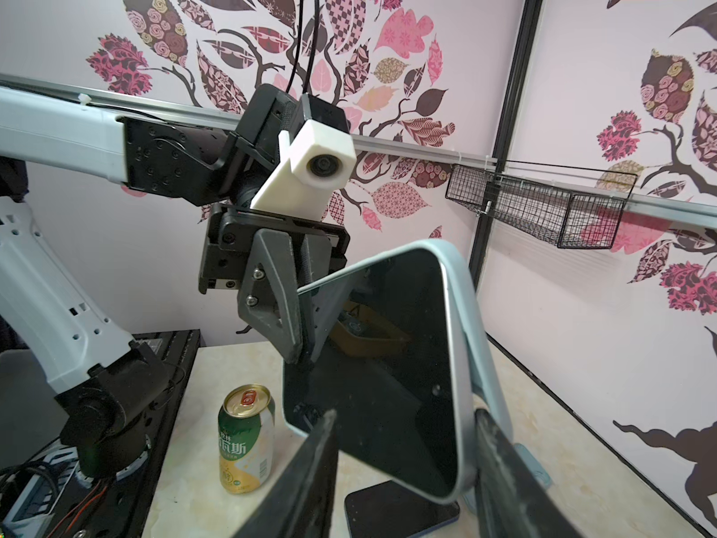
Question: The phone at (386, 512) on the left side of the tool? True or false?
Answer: true

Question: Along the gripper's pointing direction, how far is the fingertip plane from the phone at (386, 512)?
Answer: Looks like 14.7 centimeters.

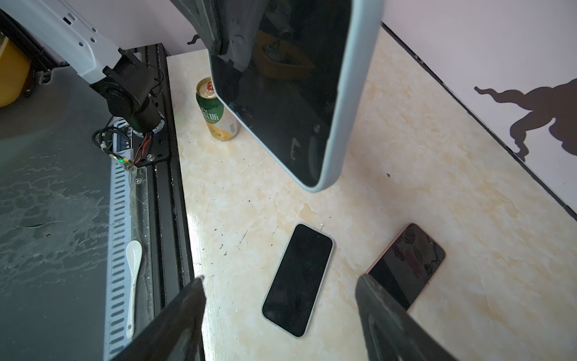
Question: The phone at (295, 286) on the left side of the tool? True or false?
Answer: false

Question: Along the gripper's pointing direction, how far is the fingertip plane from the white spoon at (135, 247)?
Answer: Looks like 18.7 centimeters.

